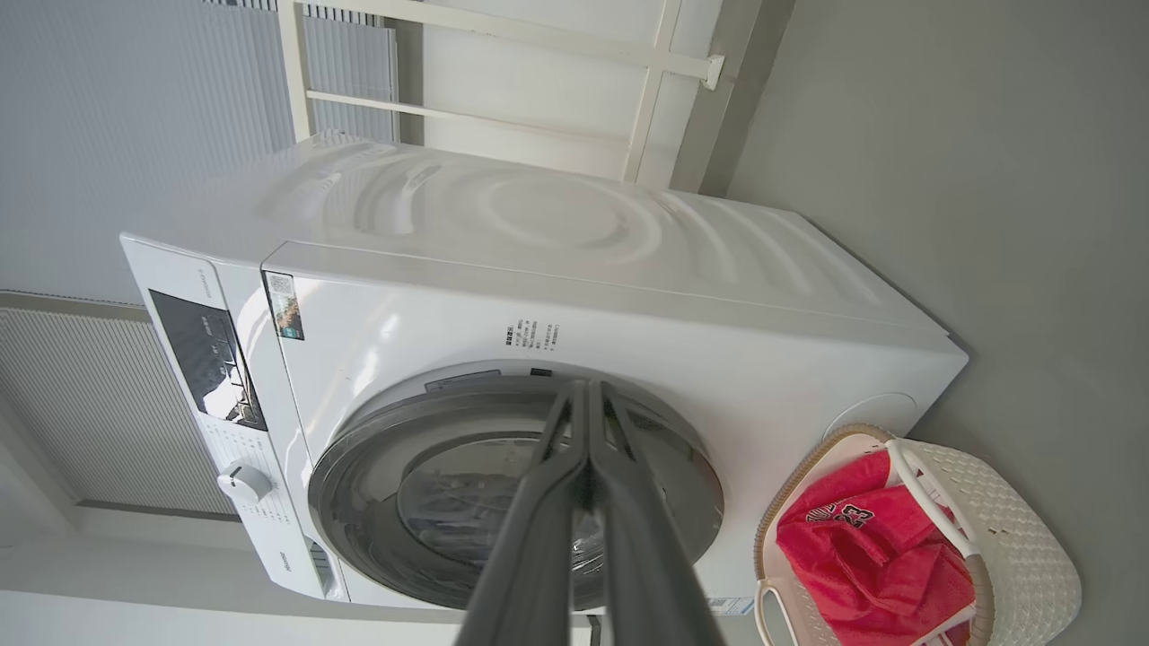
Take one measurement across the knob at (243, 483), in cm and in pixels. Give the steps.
True size ≈ 5.1 cm
Edge pixels: (225, 470), (262, 497)
Size in the image = √((262 - 225)² + (497 - 470)²) = 46 px
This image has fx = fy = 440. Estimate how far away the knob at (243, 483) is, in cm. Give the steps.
Distance from the camera = focal length · true size / size in the image = 440 · 5.1 / 46 = 48.8 cm
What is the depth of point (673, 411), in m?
0.435
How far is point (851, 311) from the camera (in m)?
0.448
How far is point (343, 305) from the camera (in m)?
0.383
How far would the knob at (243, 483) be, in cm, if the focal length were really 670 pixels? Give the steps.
Distance from the camera = focal length · true size / size in the image = 670 · 5.1 / 46 = 74.3 cm
